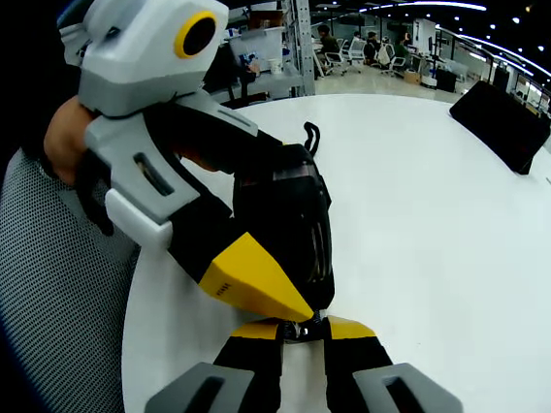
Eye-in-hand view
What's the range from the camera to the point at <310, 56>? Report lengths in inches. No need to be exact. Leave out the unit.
28
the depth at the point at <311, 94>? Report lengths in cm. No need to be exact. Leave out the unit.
81
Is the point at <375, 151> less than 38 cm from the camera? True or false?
true
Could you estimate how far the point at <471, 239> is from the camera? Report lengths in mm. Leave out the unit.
122
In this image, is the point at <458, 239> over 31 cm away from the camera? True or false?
false
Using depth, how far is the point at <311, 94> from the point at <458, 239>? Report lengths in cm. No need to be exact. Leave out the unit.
87
